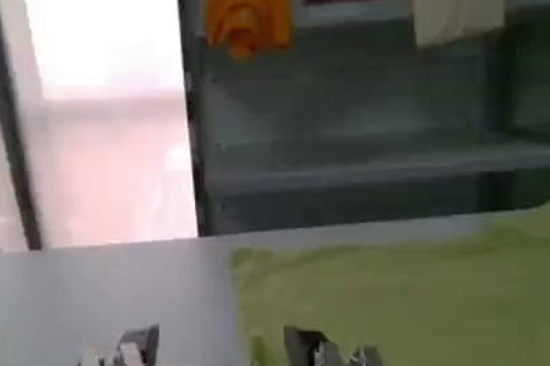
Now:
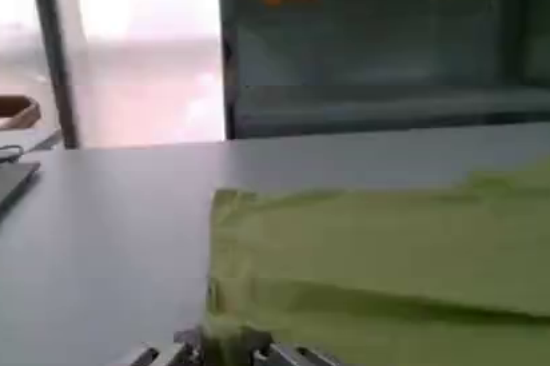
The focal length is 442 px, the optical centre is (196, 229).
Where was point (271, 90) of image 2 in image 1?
[244, 148]
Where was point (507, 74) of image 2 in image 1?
[498, 126]
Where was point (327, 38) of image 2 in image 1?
[302, 92]
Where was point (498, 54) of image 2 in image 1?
[485, 105]
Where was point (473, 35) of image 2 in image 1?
[457, 86]
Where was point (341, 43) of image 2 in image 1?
[317, 97]
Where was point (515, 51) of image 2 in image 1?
[503, 103]
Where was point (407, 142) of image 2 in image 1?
[423, 241]
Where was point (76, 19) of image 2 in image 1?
[30, 76]
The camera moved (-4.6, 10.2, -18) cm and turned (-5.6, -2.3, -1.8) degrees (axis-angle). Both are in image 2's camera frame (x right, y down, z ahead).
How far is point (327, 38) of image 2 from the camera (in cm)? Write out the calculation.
Match in image 1: (302, 92)
Lens distortion: small
Without the rotation = (302, 92) rotated by (5.6, 2.3, 1.8) degrees = (330, 45)
Disparity in y = 45 − 38 = 7 px, too small to triangulate
Depth by eye ≈ 148.3 cm
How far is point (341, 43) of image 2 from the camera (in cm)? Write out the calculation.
Match in image 1: (317, 97)
Lens distortion: small
Without the rotation = (317, 97) rotated by (5.6, 2.3, 1.8) degrees = (346, 51)
Disparity in y = 51 − 43 = 8 px, too small to triangulate
Depth by eye ≈ 148.7 cm
